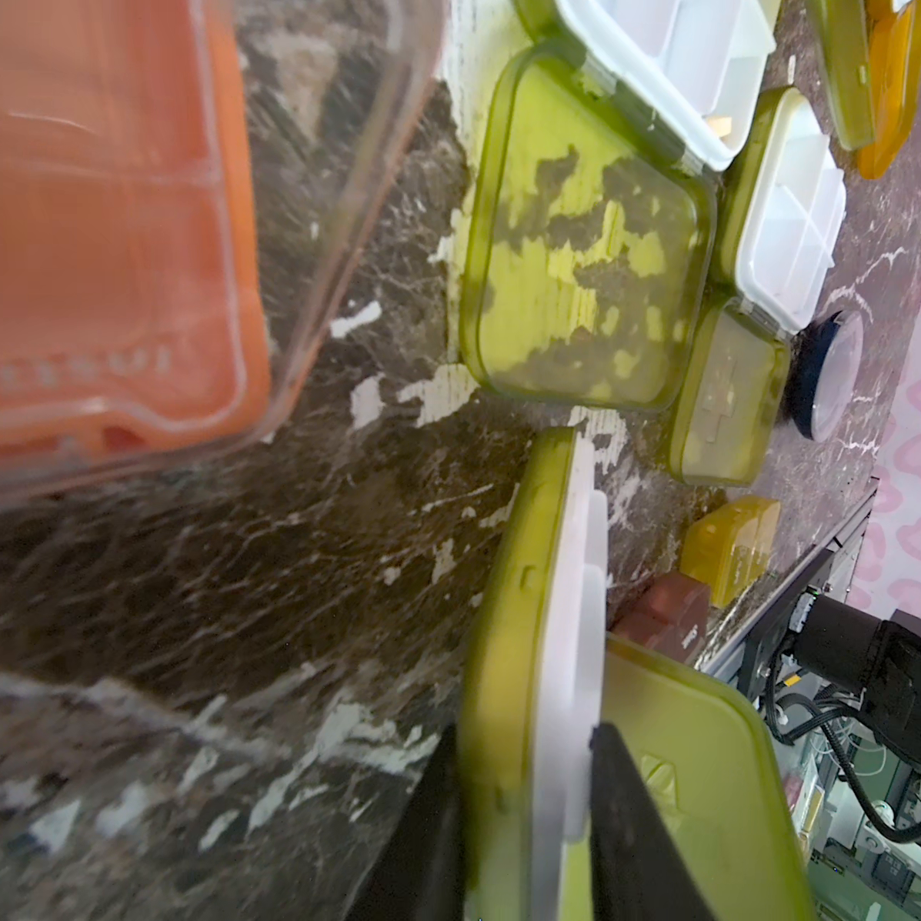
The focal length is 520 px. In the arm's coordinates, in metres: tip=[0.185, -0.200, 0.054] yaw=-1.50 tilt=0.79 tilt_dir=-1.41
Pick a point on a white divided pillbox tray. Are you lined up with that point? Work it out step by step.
White divided pillbox tray: pixel (685, 50)
Where the gripper would land, going straight down: (392, 625)
Offset right in the image ~ 0.081 m
Offset up in the image ~ 0.119 m
Image right, in the arm's axes = (cos(yaw), sin(yaw)) = (cos(-1.50), sin(-1.50)) = (0.071, -0.997)
Image up, in the arm's axes = (-sin(yaw), cos(yaw)) = (0.997, 0.071)
Move = offset right * image right + offset up * image up = 0.081 * (0.071, -0.997) + 0.119 * (0.997, 0.071) = (0.124, -0.072) m
Target = tip + move = (0.185, -0.200) + (0.124, -0.072) = (0.309, -0.272) m
Length of the move = sqrt(0.124**2 + (-0.072)**2) = 0.143 m
Lined up (within 0.02 m)? 0.143 >= 0.02, so no
